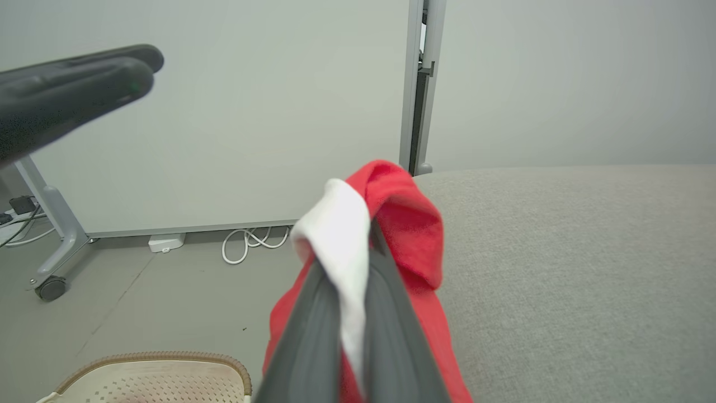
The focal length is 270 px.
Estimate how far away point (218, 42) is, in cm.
57.0
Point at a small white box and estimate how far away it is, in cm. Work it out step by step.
Position in the image: (165, 242)
Opposite edges: (148, 244), (183, 242)
Size in pixels = √((183 - 148)² + (244 - 242)²) = 35 px
Real size ≈ 10.0 cm
Depth = focal length × real size / size in pixels = 270 × 10.0 / 35 = 77.1 cm
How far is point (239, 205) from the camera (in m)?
0.787
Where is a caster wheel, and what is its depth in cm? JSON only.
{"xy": [51, 290], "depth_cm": 67.0}
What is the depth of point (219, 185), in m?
0.748
